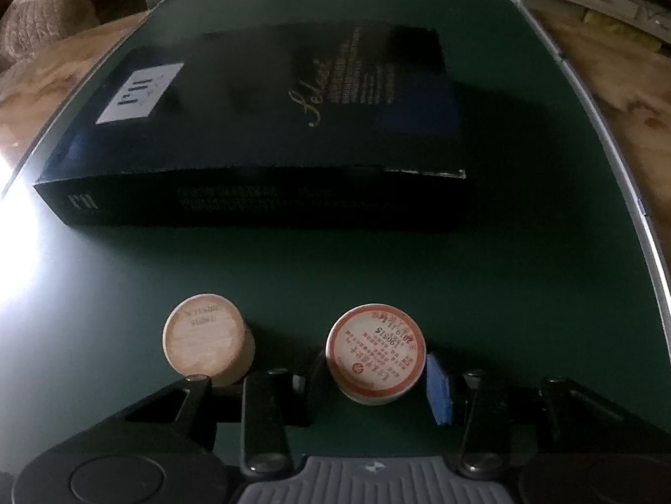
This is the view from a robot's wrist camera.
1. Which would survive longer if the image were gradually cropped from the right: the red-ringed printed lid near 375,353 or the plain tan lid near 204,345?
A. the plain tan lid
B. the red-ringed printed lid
A
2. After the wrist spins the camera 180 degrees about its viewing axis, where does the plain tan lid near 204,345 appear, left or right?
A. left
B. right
B
